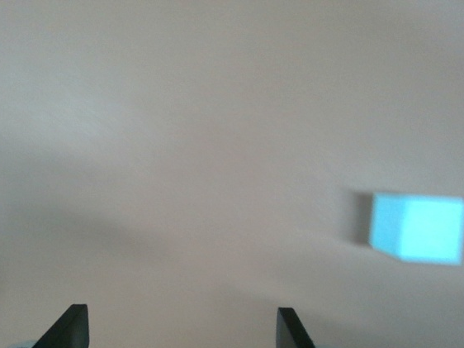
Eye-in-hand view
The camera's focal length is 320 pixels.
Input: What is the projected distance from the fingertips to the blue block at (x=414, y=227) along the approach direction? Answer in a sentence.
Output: Counting only the direction the gripper points, the blue block at (x=414, y=227) is ahead of the jaw tips by 6.3 inches.
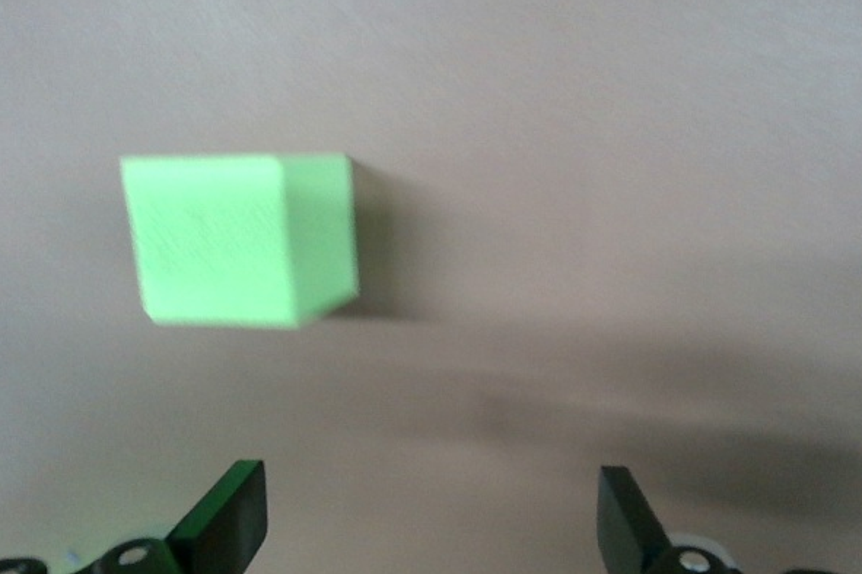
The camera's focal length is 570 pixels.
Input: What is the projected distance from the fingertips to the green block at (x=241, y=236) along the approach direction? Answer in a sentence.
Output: Counting only the direction the gripper points, the green block at (x=241, y=236) is ahead of the jaw tips by 1.4 inches.
